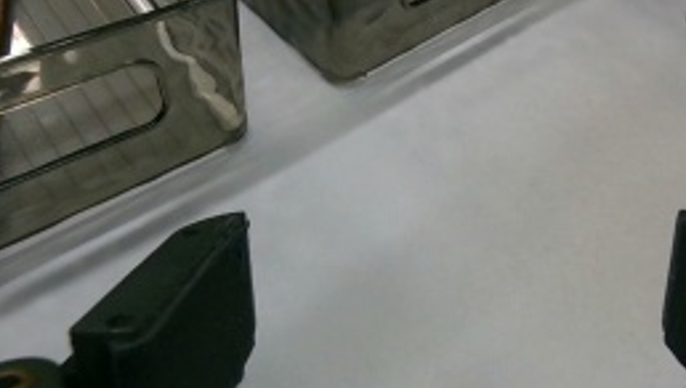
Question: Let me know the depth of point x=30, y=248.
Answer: About 0.222 m

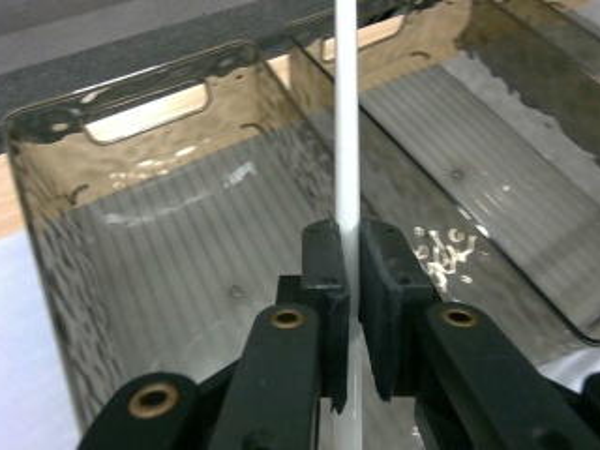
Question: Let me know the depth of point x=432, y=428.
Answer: About 0.067 m

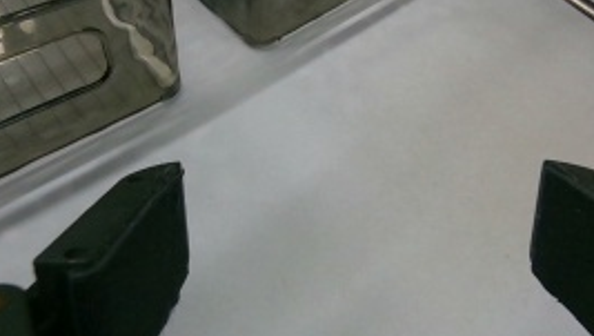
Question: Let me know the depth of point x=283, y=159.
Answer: About 0.235 m

